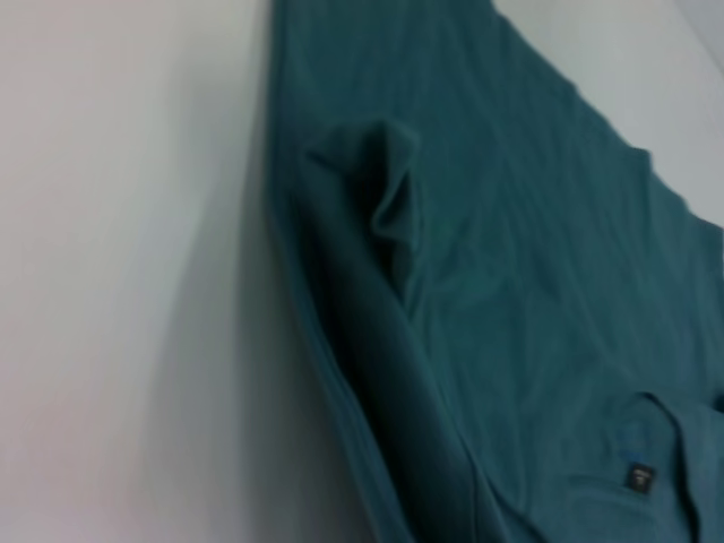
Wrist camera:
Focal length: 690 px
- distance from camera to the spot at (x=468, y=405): 28.6 cm
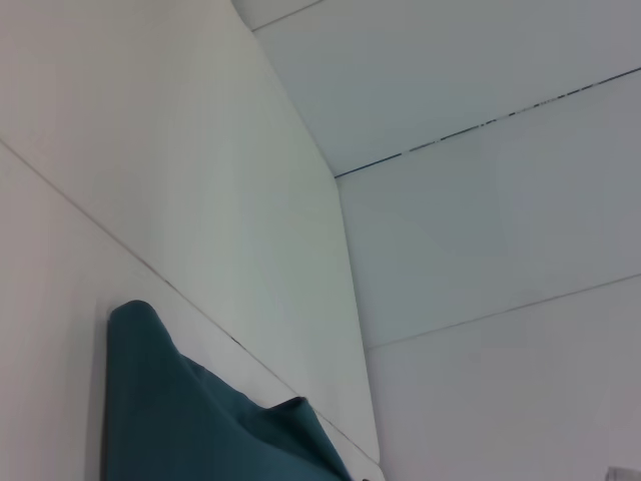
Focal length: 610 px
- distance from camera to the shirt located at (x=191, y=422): 35.4 cm
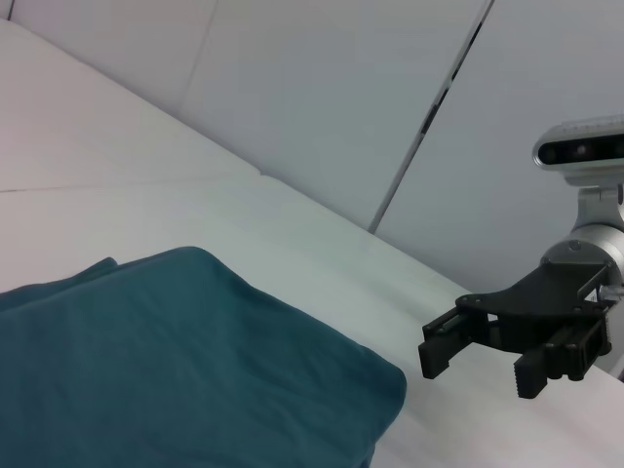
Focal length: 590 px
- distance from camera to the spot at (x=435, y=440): 43.6 cm
